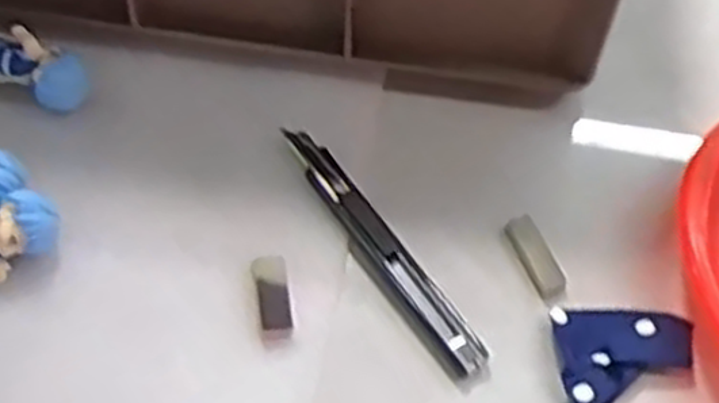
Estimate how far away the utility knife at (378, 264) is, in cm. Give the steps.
Opposite edges: (280, 128), (479, 374)
Physical size across the view ≈ 13.9 cm
Size in the image = sqrt((479 - 280)^2 + (374 - 128)^2) = 316 px
Focal length ≈ 990 px
Distance from the camera = focal length * physical size / size in the image = 990 * 13.9 / 316 = 43.5 cm
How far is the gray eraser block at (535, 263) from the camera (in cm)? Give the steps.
Opposite edges: (513, 218), (558, 297)
Physical size across the view ≈ 4.1 cm
Size in the image = sqrt((558 - 513)^2 + (297 - 218)^2) = 91 px
Distance from the camera = focal length * physical size / size in the image = 990 * 4.1 / 91 = 44.6 cm
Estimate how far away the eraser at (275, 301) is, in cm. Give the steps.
Opposite edges: (267, 255), (281, 345)
Physical size across the view ≈ 3.8 cm
Size in the image = sqrt((281 - 267)^2 + (345 - 255)^2) = 91 px
Distance from the camera = focal length * physical size / size in the image = 990 * 3.8 / 91 = 41.3 cm
